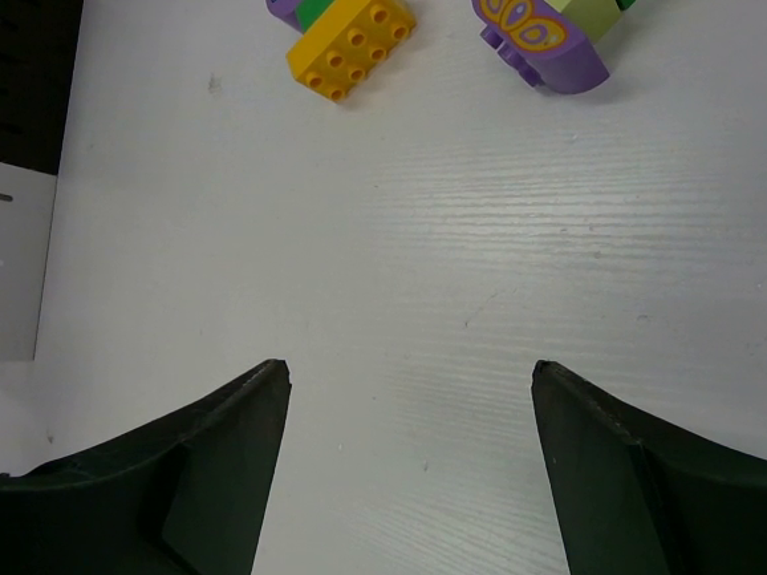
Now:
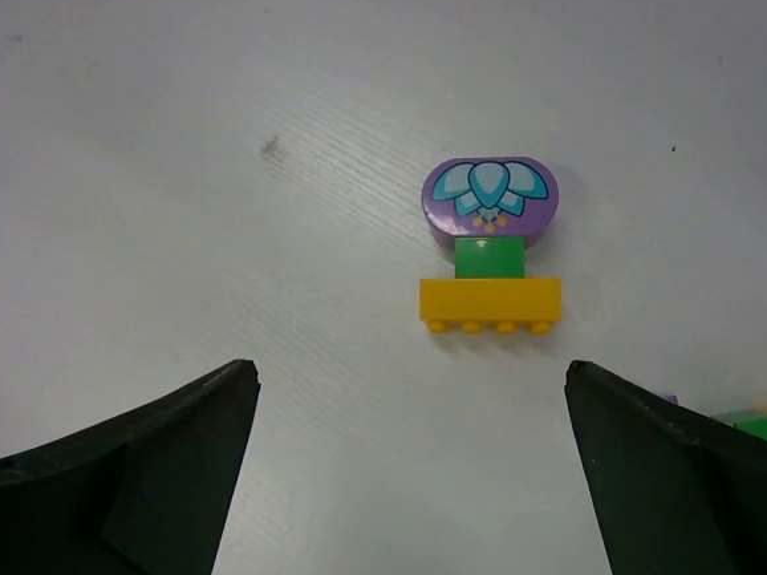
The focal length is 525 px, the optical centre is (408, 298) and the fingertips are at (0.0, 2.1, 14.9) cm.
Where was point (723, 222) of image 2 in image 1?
out of view
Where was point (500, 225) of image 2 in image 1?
out of view
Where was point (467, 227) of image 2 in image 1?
out of view
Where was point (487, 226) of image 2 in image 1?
out of view
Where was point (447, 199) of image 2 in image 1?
out of view
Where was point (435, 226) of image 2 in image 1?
[284, 16]
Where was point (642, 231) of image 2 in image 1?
out of view
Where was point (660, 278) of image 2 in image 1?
out of view
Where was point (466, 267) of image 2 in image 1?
[306, 20]
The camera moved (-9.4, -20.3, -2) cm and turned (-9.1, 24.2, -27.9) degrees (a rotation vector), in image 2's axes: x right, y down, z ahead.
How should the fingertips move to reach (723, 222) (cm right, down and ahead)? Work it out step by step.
Match in image 1: out of view, so can't triangulate
Depth by eye: about 25.4 cm
Right of the camera: about 15.5 cm
Down from the camera: about -3.7 cm
From the fingertips = (right, down, depth) - fingertips = (15.5, -3.7, 25.4) - (0.0, 2.1, 14.9) = (15.5, -5.8, 10.5) cm
Between the fingers? no
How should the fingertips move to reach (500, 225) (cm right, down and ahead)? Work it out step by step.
Match in image 1: out of view, so can't triangulate
Depth by eye: about 23.5 cm
Right of the camera = (x - centre x) * depth / focal length = (500 - 408) * 23.5 / 525 = 4.1 cm
Down from the camera = (y - centre y) * depth / focal length = (225 - 298) * 23.5 / 525 = -3.3 cm
From the fingertips = (right, down, depth) - fingertips = (4.1, -3.3, 23.5) - (0.0, 2.1, 14.9) = (4.1, -5.4, 8.6) cm
Between the fingers? no
